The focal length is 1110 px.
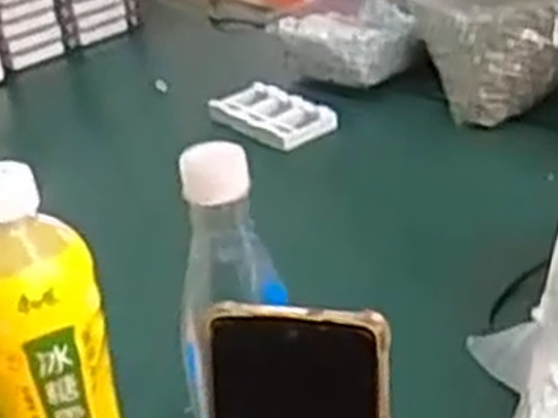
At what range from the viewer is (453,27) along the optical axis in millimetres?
1002

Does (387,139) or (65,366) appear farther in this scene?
(387,139)

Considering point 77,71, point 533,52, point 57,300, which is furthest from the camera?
point 77,71

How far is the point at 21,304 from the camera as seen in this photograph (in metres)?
0.515

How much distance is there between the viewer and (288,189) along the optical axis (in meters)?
1.007

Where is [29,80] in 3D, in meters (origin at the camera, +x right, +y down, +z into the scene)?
(-0.278, -0.144, 1.283)

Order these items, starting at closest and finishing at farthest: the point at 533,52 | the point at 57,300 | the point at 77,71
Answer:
the point at 57,300 < the point at 533,52 < the point at 77,71

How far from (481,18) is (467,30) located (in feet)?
0.060

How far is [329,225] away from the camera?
1008 millimetres

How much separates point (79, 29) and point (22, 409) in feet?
2.715

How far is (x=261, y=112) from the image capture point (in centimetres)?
106.0

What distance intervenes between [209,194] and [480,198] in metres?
0.498

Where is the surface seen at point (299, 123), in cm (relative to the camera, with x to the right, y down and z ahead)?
(2.0, -8.0, 103.3)

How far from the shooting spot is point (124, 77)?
1.300m

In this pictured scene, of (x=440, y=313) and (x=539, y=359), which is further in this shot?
(x=440, y=313)

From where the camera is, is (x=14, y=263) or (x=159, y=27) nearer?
(x=14, y=263)

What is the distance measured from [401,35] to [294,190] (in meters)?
0.199

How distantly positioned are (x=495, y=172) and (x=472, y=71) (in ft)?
0.308

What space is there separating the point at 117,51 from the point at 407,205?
481 millimetres

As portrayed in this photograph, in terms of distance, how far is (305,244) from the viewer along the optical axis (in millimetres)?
1006

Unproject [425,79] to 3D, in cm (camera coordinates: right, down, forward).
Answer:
(14.3, -12.7, 107.3)

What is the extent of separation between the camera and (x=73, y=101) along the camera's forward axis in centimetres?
128.8

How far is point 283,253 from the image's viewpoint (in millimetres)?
1006
